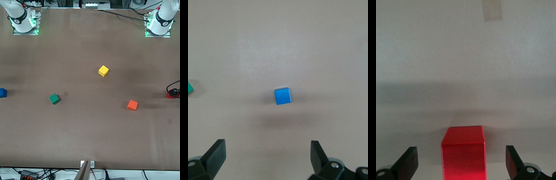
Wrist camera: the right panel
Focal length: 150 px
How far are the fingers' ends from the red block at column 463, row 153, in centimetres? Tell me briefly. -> The separation between the fingertips and the red block at column 463, row 153 measures 0.5cm.
